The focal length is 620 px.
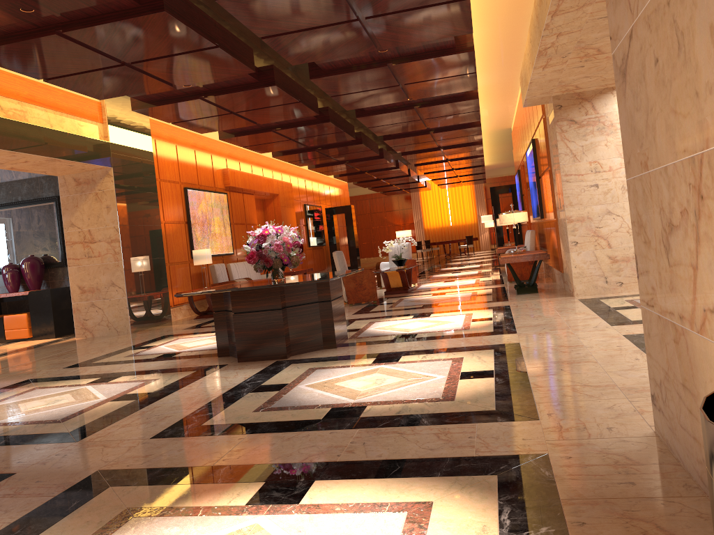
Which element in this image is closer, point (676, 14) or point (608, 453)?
point (676, 14)

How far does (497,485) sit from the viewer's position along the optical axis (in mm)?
2496

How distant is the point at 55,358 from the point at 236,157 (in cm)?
828

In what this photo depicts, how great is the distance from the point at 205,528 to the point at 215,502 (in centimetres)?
25

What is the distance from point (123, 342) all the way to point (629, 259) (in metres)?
7.18

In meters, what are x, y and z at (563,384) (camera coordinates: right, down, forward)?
(1.31, 0.90, 3.94)

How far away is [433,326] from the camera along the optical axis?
280 inches

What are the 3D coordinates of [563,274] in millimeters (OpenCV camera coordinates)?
(3160, 481, 9475)

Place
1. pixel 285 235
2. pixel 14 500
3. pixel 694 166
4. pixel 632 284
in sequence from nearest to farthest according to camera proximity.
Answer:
1. pixel 694 166
2. pixel 14 500
3. pixel 285 235
4. pixel 632 284

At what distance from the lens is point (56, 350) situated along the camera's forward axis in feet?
29.5

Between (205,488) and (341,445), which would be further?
(341,445)

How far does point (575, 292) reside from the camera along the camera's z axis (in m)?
8.33

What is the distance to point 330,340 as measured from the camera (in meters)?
6.34

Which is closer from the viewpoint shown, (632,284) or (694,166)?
(694,166)

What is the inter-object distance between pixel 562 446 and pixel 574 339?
269 cm

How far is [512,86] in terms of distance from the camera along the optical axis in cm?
1382

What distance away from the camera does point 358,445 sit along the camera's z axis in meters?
3.19

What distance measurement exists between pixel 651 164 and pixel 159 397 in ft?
13.1

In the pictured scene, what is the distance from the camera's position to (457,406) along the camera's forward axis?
12.2 ft

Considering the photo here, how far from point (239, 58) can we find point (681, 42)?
19.3 ft

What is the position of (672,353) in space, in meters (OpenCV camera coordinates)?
(1.26, 0.44, 2.46)

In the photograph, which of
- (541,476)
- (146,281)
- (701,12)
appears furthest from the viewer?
(146,281)

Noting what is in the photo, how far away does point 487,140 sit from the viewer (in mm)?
21758
